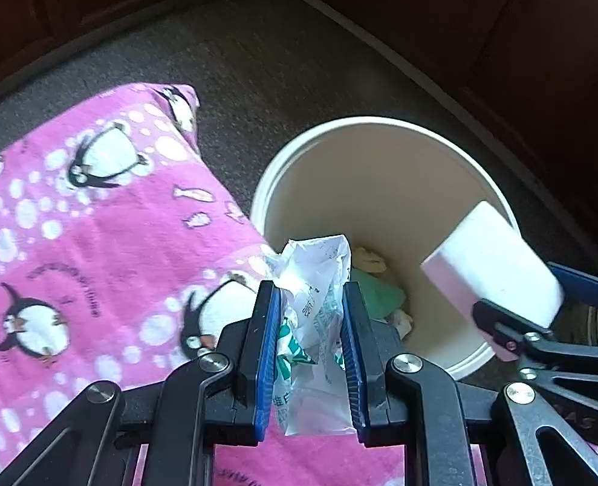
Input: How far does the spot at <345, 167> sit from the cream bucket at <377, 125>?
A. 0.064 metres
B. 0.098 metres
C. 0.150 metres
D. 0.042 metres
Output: A
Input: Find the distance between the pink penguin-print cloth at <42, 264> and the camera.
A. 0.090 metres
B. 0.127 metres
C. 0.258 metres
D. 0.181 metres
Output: D
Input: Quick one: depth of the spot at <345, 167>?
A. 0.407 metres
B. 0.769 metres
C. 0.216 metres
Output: A
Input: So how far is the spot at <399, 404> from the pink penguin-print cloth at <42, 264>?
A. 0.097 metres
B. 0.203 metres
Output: B
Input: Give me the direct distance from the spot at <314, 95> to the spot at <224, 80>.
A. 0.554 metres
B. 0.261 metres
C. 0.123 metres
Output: B
